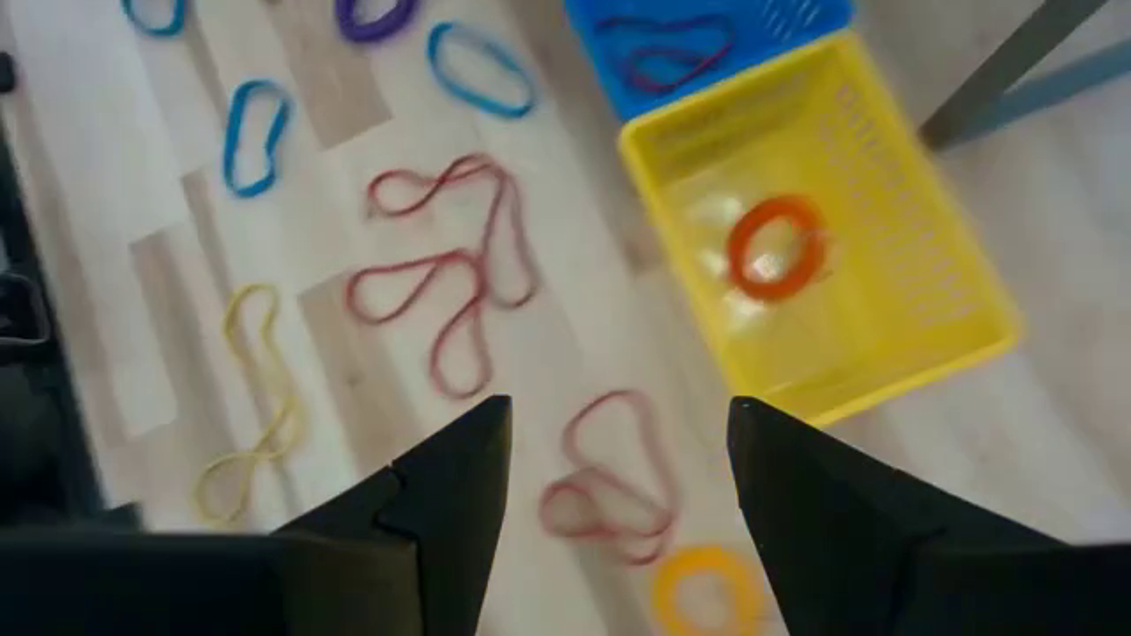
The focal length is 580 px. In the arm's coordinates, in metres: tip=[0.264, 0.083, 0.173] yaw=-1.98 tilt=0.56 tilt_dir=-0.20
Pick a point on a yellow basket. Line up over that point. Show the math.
Yellow basket: pixel (796, 129)
Where the gripper would land: (633, 423)
Offset right in the picture ≈ 0.089 m
Offset up in the picture ≈ 0.152 m
Picture right, in the arm's axes = (cos(yaw), sin(yaw)) = (cos(-1.98), sin(-1.98)) = (-0.398, -0.917)
Picture up, in the arm's axes = (-sin(yaw), cos(yaw)) = (0.917, -0.398)
Move = offset right × picture right + offset up × picture up = 0.089 × (-0.398, -0.917) + 0.152 × (0.917, -0.398) = (0.104, -0.142) m
Goal = tip + move = (0.264, 0.083) + (0.104, -0.142) = (0.368, -0.059) m
Length of the move = √(0.104² + (-0.142)²) = 0.176 m
Lined up already (within 0.02 m)? 0.176 ≥ 0.02, so no
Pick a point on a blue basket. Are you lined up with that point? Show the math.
Blue basket: pixel (767, 27)
Where the gripper would land: (633, 423)
Offset right in the picture ≈ 0.077 m
Offset up in the picture ≈ 0.211 m
Picture right, in the arm's axes = (cos(yaw), sin(yaw)) = (cos(-1.98), sin(-1.98)) = (-0.398, -0.917)
Picture up, in the arm's axes = (-sin(yaw), cos(yaw)) = (0.917, -0.398)
Move = offset right × picture right + offset up × picture up = 0.077 × (-0.398, -0.917) + 0.211 × (0.917, -0.398) = (0.163, -0.155) m
Goal = tip + move = (0.264, 0.083) + (0.163, -0.155) = (0.427, -0.072) m
Length of the move = √(0.163² + (-0.155)²) = 0.225 m
Lined up (within 0.02 m)? 0.225 ≥ 0.02, so no
